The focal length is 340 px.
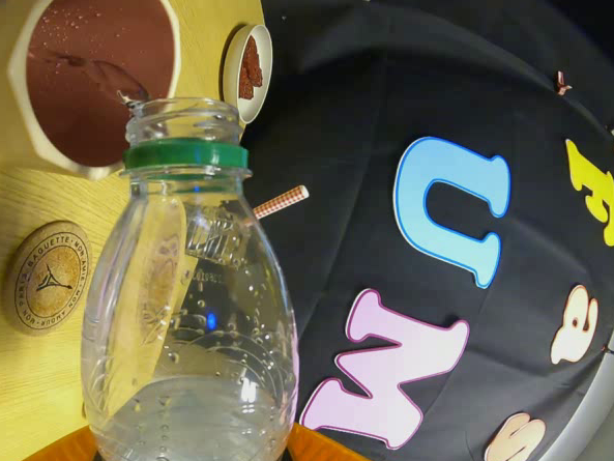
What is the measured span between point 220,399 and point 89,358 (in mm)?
37

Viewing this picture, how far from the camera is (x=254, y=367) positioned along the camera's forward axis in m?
0.078

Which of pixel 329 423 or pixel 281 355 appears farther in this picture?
pixel 329 423

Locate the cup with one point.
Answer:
(44, 69)

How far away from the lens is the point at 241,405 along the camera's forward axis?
0.074 meters

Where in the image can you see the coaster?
(49, 277)

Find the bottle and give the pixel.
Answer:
(188,326)

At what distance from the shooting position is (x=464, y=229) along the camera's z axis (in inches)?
27.74

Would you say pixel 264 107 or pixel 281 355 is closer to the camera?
pixel 281 355

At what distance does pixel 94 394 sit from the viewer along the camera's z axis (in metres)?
0.066

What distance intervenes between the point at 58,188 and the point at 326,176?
55.8 cm

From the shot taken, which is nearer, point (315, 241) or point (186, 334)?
point (186, 334)

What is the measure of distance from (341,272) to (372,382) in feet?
0.858

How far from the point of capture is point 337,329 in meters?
0.633

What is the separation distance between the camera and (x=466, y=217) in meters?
0.711

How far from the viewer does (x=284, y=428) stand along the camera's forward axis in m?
0.086

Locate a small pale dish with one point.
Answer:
(247, 70)

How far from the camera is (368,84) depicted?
0.772 m

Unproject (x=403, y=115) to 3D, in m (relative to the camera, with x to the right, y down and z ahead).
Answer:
(0.249, -0.314, 0.755)

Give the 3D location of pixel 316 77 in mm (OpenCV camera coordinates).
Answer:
(54, -433, 768)

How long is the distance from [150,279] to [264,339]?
0.033m

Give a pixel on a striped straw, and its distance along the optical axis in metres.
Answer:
[281, 200], 0.337 metres
